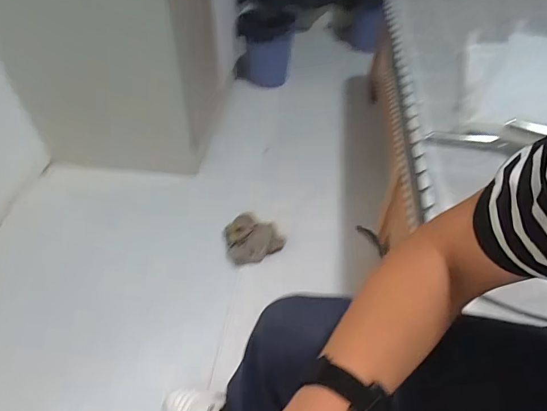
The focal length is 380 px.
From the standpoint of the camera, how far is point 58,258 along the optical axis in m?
1.39

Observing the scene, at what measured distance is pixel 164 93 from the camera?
1383 mm

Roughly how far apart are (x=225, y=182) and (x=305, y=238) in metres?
0.57

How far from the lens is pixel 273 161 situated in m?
1.80

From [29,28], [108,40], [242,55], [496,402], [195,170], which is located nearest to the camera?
[496,402]

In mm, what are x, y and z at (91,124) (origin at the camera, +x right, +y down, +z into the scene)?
(-779, -339, 1621)

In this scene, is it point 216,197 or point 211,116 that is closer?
point 211,116

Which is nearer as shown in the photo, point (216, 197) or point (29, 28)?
point (29, 28)

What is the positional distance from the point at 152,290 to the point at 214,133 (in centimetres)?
75.6

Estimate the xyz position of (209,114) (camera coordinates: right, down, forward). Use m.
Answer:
(-0.256, -0.351, 1.514)

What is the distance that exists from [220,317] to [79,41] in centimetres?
128.3

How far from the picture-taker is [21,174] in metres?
1.96

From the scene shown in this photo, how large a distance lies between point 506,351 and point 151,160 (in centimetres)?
161.7

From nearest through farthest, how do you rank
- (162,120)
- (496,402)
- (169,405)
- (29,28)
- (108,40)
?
1. (496,402)
2. (169,405)
3. (108,40)
4. (29,28)
5. (162,120)

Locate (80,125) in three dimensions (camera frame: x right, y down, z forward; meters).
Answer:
(-0.831, -0.339, 1.627)

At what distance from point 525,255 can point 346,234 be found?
1876mm

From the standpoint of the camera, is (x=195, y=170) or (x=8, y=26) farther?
(x=195, y=170)

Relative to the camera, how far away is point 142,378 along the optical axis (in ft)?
5.10

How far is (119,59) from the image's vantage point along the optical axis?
1240 millimetres

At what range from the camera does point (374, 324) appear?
0.30m

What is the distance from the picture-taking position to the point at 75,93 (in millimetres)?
1487

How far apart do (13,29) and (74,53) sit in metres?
0.22

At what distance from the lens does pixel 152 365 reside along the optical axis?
62.82 inches
